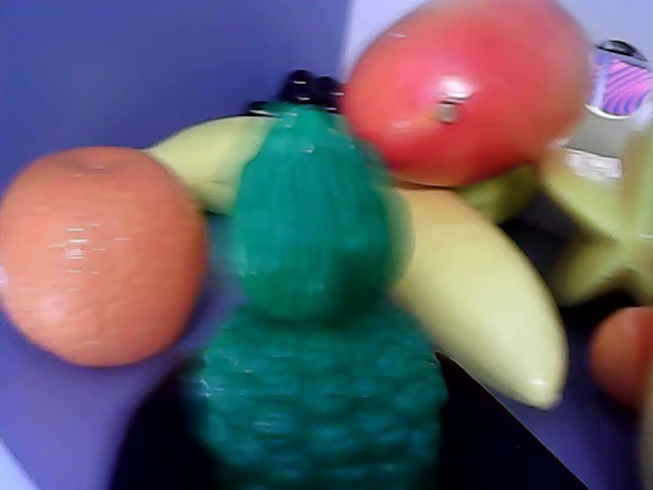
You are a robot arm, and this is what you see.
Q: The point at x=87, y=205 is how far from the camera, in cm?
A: 14.5 centimeters
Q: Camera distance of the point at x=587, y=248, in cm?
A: 19.8 centimeters
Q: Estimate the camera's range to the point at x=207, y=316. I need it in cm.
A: 18.4 centimeters
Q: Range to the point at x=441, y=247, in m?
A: 0.185 meters
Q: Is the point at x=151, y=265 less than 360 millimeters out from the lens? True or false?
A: true
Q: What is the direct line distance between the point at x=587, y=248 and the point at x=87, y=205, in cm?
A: 14.0 centimeters
